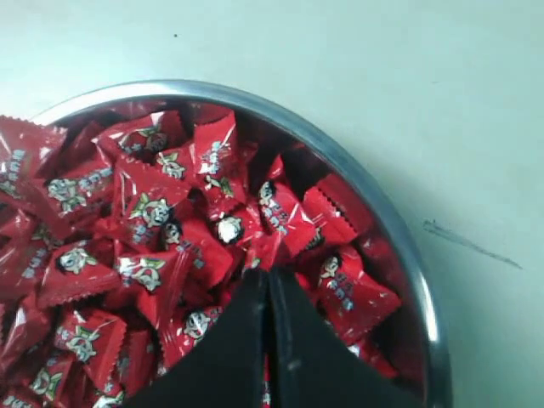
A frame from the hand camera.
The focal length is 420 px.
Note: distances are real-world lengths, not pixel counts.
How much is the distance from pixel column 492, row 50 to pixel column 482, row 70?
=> 10mm.
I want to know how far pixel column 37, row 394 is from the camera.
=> 171mm.
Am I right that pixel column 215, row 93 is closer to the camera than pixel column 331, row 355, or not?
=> No.
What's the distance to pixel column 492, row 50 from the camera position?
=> 194mm.
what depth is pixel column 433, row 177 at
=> 189mm.
